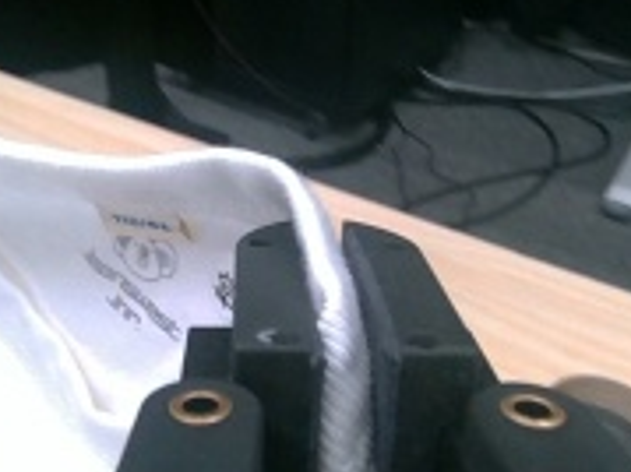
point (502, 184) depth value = 1.719 meters
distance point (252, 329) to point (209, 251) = 0.057 meters
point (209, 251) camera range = 0.136 meters
